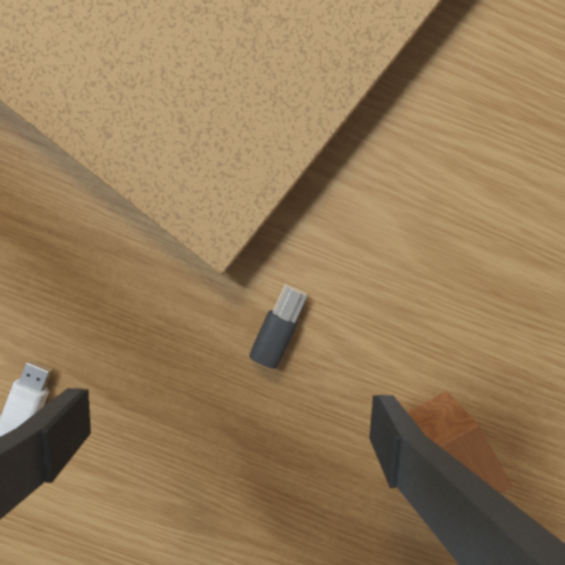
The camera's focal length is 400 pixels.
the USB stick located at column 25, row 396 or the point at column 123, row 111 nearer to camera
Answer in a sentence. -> Looking at the USB stick located at column 25, row 396 and the point at column 123, row 111, the camera sits closer to the point at column 123, row 111.
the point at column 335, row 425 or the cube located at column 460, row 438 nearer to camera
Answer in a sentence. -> Looking at the point at column 335, row 425 and the cube located at column 460, row 438, the camera sits closer to the cube located at column 460, row 438.
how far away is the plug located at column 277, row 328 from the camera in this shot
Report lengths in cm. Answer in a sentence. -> From where the picture was taken, the plug located at column 277, row 328 is about 19.6 cm away.
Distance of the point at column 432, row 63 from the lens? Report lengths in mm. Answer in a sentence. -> The point at column 432, row 63 sits 188 mm from the camera.
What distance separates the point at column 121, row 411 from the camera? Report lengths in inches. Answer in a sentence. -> The point at column 121, row 411 lies at roughly 8.5 in from the camera.
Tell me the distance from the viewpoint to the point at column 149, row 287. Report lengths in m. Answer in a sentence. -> From the lens, the point at column 149, row 287 is about 0.205 m away.
